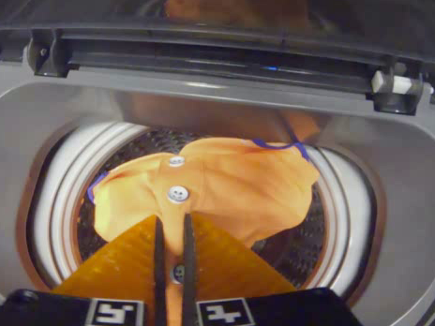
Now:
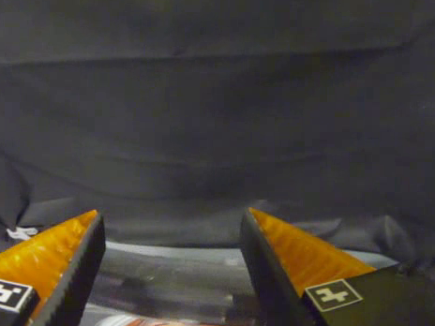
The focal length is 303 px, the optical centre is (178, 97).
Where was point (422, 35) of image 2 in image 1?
out of view
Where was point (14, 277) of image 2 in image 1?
on the gripper
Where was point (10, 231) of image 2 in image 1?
out of view
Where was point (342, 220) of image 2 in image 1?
hidden
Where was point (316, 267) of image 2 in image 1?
on the gripper
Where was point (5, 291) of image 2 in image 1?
on the gripper
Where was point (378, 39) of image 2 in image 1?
out of view
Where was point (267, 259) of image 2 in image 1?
on the gripper
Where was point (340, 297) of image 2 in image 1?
on the gripper
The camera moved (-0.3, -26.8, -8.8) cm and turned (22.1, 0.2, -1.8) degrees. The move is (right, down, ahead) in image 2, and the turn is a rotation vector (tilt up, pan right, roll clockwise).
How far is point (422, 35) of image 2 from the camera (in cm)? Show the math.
Match in image 1: out of view, so can't triangulate
Estimated depth ≈ 30.3 cm
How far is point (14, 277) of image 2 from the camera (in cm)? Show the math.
Match in image 1: it moves with the camera, so can't triangulate
Estimated depth ≈ 7.6 cm
